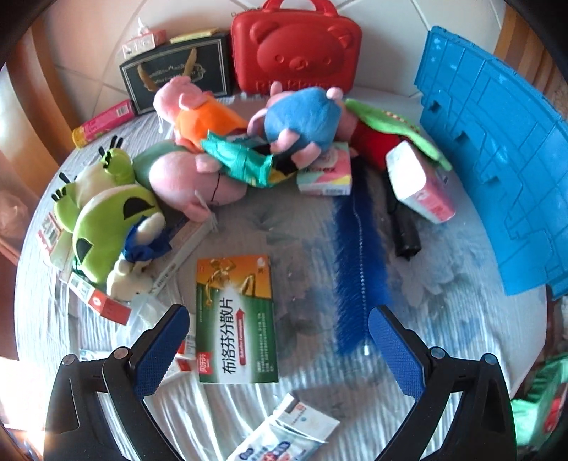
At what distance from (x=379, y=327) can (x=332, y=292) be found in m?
0.16

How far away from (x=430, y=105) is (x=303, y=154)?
1.334 ft

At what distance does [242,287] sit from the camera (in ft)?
0.77

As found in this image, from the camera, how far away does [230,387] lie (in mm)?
201

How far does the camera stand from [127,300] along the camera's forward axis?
0.20 m

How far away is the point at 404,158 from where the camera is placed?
10.12 inches

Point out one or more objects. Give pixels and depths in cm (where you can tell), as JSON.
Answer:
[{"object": "green medicine box", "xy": [236, 319], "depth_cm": 21.9}, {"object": "blue brush", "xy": [359, 259], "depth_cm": 24.7}, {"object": "pink tissue pack", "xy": [419, 184], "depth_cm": 23.1}, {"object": "blister pack", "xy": [284, 436]}]

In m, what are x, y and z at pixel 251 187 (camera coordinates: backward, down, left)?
(-0.325, -0.085, 0.045)

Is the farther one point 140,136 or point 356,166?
point 140,136

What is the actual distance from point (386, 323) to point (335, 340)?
0.16 metres

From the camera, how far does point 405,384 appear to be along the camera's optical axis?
6.2 cm

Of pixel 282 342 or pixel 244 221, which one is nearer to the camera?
pixel 282 342

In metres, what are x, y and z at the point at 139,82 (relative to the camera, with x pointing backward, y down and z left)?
(-0.355, -0.406, 0.357)

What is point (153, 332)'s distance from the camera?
0.08m

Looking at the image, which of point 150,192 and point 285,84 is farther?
point 285,84

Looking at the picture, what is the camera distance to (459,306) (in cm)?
24.3

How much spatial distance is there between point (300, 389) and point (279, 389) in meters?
0.02

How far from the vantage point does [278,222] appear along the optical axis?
0.977ft
